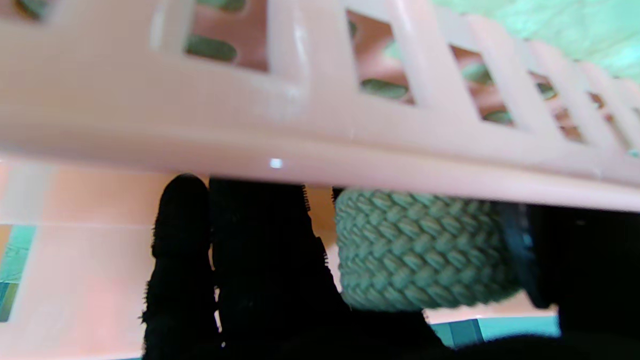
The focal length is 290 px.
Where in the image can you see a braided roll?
[424, 250]

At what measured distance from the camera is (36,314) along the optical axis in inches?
4.25

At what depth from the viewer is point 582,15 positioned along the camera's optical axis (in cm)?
7.9

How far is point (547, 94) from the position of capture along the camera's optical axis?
0.075m

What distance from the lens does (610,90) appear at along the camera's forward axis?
9.1 cm

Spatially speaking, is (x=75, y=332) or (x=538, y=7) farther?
(x=75, y=332)

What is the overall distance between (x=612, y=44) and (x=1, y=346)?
22.8 centimetres

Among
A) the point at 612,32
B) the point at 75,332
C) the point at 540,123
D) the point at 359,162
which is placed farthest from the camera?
the point at 75,332

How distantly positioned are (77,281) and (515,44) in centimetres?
17.4

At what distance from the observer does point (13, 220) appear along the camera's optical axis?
114mm

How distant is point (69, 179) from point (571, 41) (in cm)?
19.5

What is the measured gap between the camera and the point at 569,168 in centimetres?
5.7

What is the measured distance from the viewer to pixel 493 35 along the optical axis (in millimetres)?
74

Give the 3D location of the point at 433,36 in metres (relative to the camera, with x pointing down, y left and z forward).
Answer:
(-0.031, -0.024, 0.062)

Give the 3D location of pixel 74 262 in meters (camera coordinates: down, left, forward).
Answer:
(0.034, 0.101, 0.118)

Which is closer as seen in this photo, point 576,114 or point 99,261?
point 576,114

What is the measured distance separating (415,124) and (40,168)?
156 mm

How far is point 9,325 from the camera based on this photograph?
0.104 metres
